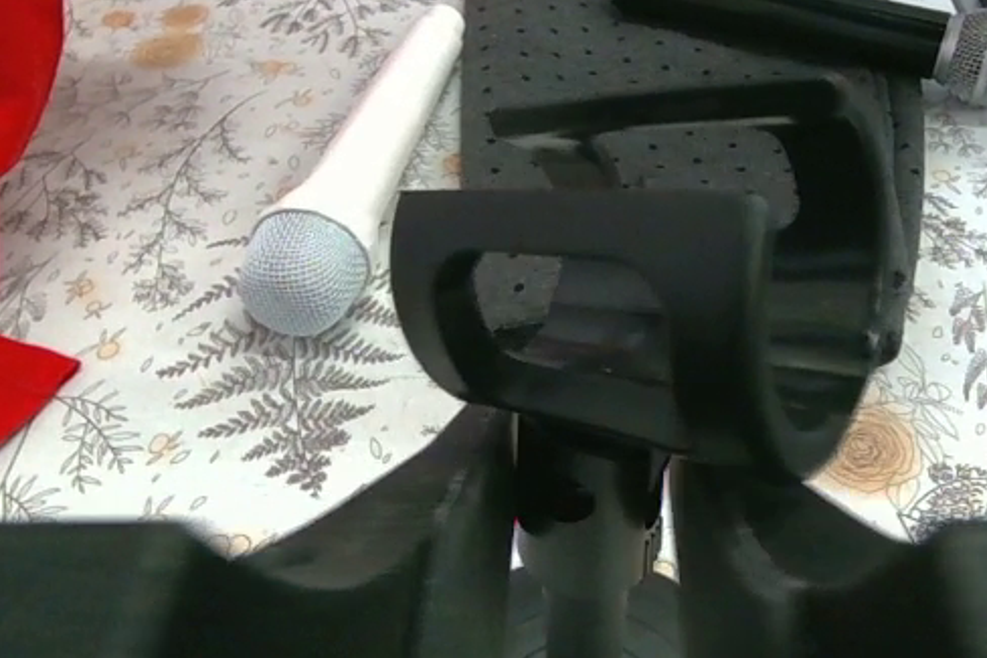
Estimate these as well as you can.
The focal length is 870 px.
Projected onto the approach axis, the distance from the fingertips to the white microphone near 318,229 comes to five inches.
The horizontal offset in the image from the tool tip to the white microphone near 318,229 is four inches left.
